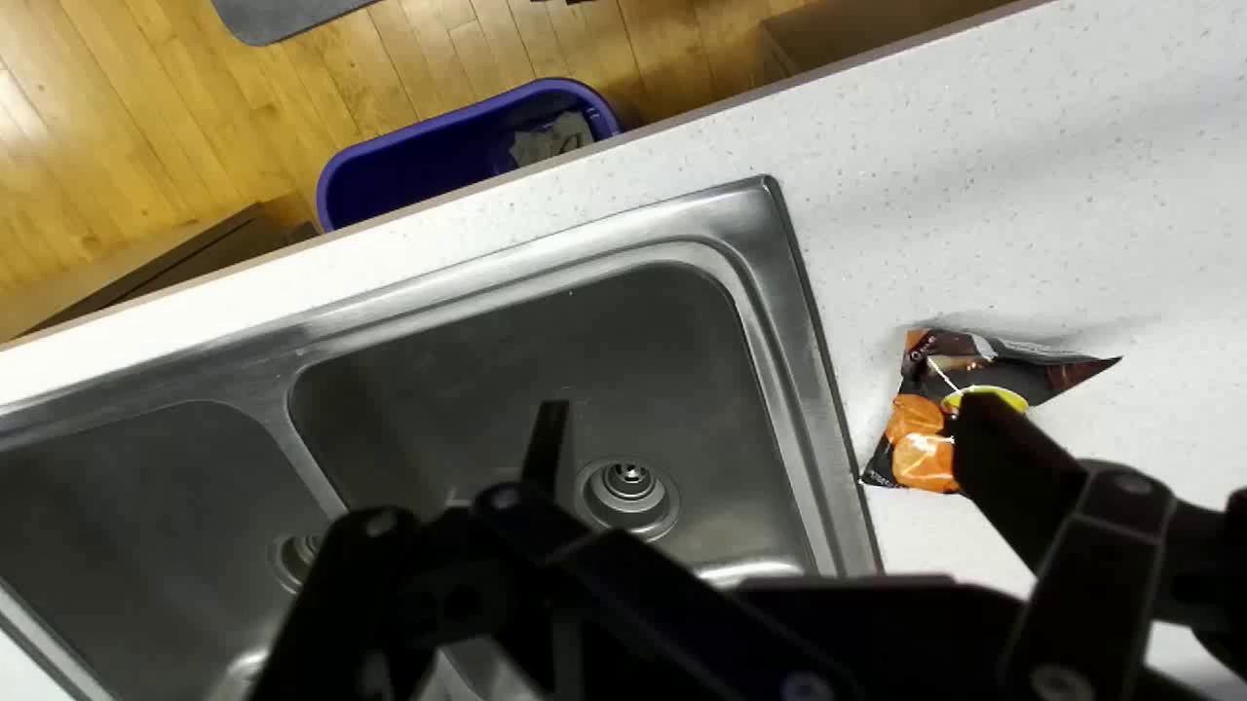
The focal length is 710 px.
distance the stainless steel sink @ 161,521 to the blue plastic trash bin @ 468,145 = 55 cm
